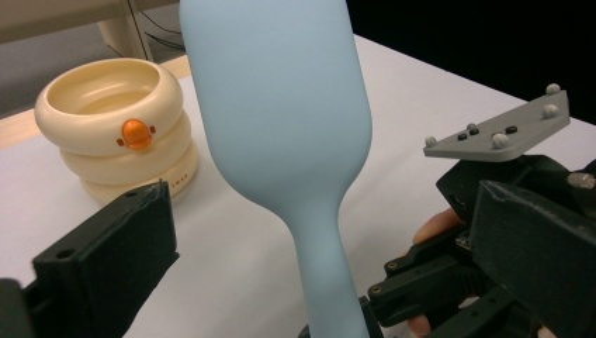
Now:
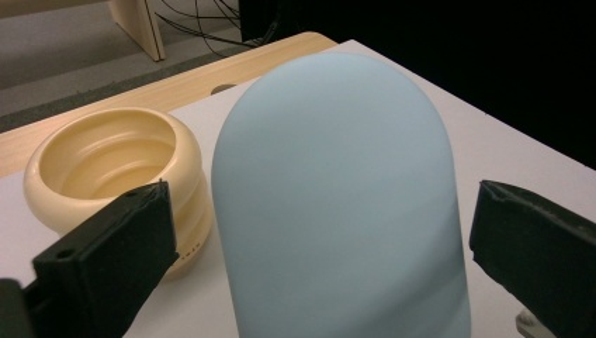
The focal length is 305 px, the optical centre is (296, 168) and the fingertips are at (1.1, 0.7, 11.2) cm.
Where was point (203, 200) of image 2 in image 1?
[187, 134]
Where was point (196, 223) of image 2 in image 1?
[182, 153]
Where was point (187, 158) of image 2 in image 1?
[169, 90]
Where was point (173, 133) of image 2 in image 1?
[158, 74]
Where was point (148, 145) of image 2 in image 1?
[138, 98]
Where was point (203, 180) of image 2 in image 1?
[185, 116]
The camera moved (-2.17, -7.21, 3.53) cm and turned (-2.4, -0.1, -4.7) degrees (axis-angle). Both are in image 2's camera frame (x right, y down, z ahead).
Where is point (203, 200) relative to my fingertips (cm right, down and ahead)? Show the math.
Same point in image 1: (187, 134)
Lens distortion: small
Corrected for the turn = (187, 134) rotated by (2.4, 0.1, 4.7) degrees = (191, 112)
Parallax in y = 112 - 200 = -88 px
Pixels from centre = 112 - 168 = -56 px
Depth = (focal length · move down - pixels from centre · move ahead) / parallax = (305 · (-7.21) - (-56) · 3.53) / (-88) = (-2199.05 - (-197.68)) / (-88) = -2001.37 / (-88) = 22.7 cm
Right of the camera = (x - centre x) · depth / focal length = (203 - 296) · 22.7 / 305 = -6.9 cm
Down from the camera = (y - centre y) · depth / focal length = (200 - 168) · 22.7 / 305 = 2.4 cm
Offset = (right, down, depth) - fingertips = (-6.9, 2.4, 22.7) - (1.1, 0.7, 11.2) = (-8.0, 1.7, 11.5) cm
If I closed now, would that point be between the fingertips? no
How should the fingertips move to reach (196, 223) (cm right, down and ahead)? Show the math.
Same point in image 1: (182, 153)
Lens distortion: small
Corrected for the turn = (182, 153) rotated by (2.4, 0.1, 4.7) degrees = (184, 131)
Parallax in y = 131 - 223 = -92 px
Pixels from centre = 131 - 168 = -37 px
Depth = (focal length · move down - pixels from centre · move ahead) / parallax = (305 · (-7.21) - (-37) · 3.53) / (-92) = (-2199.05 - (-130.61)) / (-92) = -2068.44 / (-92) = 22.5 cm
Right of the camera = (x - centre x) · depth / focal length = (196 - 296) · 22.5 / 305 = -7.4 cm
Down from the camera = (y - centre y) · depth / focal length = (223 - 168) · 22.5 / 305 = 4.1 cm
Offset = (right, down, depth) - fingertips = (-7.4, 4.1, 22.5) - (1.1, 0.7, 11.2) = (-8.5, 3.4, 11.3) cm
If I closed now, would that point be between the fingertips? no
